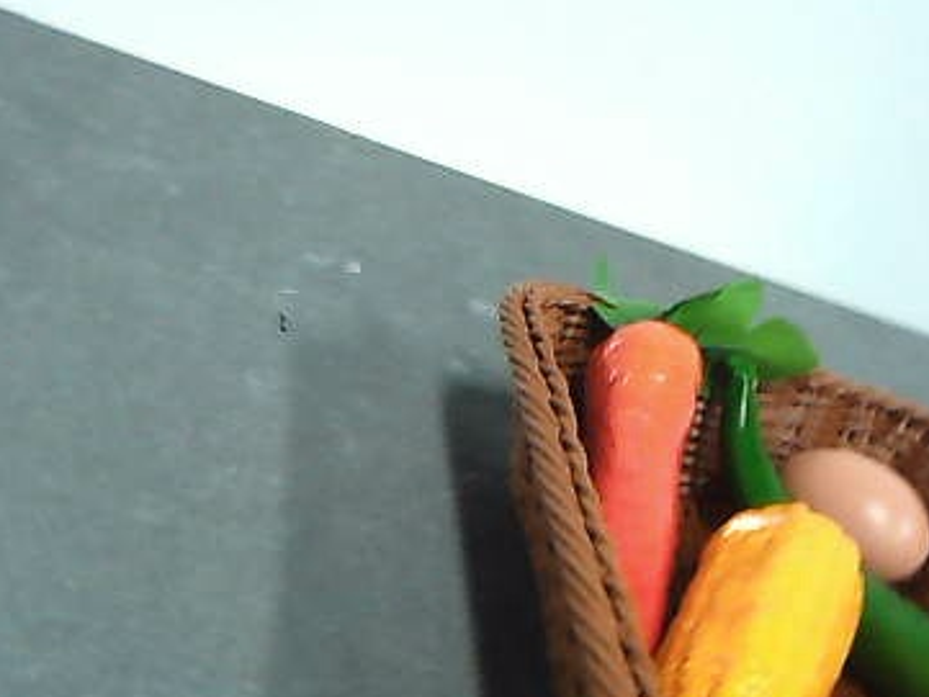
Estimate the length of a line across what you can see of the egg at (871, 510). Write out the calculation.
Actual size ~ 5.5 cm
Edge pixels: (812, 450), (924, 563)
Size in the image = sqrt((924 - 812)**2 + (563 - 450)**2) = 159 px
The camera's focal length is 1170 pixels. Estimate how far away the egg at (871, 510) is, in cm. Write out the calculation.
Distance from the camera = focal length * actual size / size in the image = 1170 * 5.5 / 159 = 40.5 cm
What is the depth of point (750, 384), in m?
0.43
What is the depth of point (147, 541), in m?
0.34
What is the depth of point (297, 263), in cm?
53.3
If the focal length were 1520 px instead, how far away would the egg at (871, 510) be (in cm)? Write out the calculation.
Distance from the camera = focal length * actual size / size in the image = 1520 * 5.5 / 159 = 52.6 cm
